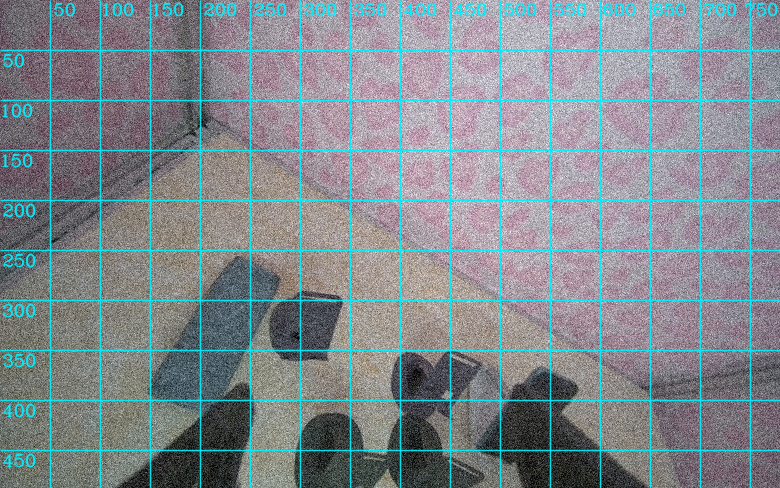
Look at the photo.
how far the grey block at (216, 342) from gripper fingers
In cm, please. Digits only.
27.9

